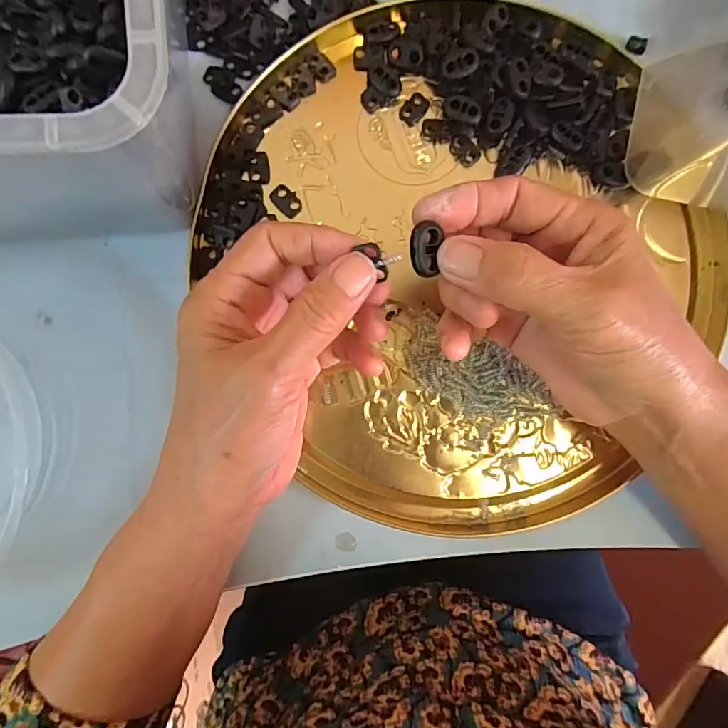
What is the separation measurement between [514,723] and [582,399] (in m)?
0.182

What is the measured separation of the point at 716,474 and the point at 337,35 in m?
0.304

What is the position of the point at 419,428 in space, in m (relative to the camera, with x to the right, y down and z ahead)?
(0.032, 0.037, 0.266)

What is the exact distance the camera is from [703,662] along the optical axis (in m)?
0.515

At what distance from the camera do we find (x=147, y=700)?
22.1cm

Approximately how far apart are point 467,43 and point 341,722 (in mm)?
389

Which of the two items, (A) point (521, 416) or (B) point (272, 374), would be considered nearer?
(B) point (272, 374)

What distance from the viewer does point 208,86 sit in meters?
0.270

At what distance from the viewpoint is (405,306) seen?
0.271 m

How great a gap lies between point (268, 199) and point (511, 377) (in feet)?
0.568

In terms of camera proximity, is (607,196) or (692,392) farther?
(607,196)

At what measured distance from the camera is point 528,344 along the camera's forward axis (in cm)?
22.5

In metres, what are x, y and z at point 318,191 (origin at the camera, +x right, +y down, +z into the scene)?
(-0.026, -0.100, 0.269)

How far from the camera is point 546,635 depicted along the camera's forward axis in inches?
13.53

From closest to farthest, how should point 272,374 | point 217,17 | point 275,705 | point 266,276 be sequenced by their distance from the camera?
point 272,374 → point 266,276 → point 217,17 → point 275,705

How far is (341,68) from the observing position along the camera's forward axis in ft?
0.894

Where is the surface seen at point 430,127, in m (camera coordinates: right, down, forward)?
(0.039, -0.140, 0.273)

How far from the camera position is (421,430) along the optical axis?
0.876 ft

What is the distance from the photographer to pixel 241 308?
192 millimetres

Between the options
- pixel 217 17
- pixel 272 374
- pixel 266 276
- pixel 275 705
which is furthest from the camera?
pixel 275 705

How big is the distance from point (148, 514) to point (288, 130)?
218mm

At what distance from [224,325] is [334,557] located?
0.503ft

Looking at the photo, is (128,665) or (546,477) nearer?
(128,665)
